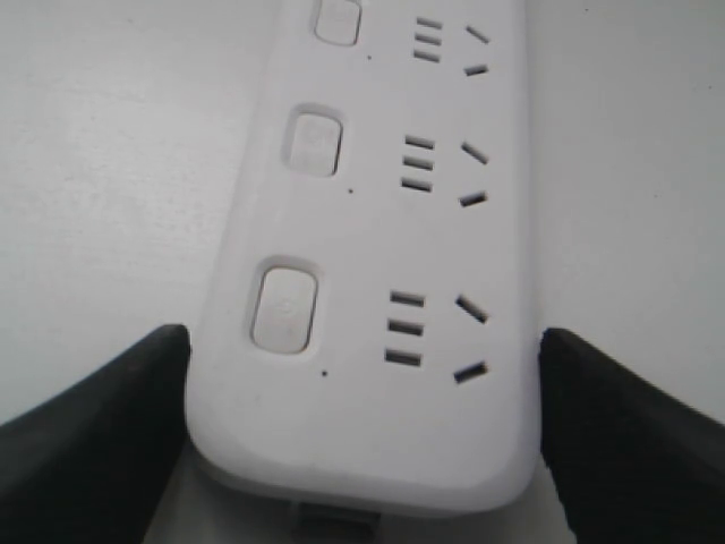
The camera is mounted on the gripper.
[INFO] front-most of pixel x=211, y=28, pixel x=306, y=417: pixel x=306, y=417
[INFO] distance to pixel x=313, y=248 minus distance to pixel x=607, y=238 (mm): -50
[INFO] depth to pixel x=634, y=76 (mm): 182
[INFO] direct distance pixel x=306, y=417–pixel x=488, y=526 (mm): 52
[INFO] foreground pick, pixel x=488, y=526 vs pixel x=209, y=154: pixel x=488, y=526
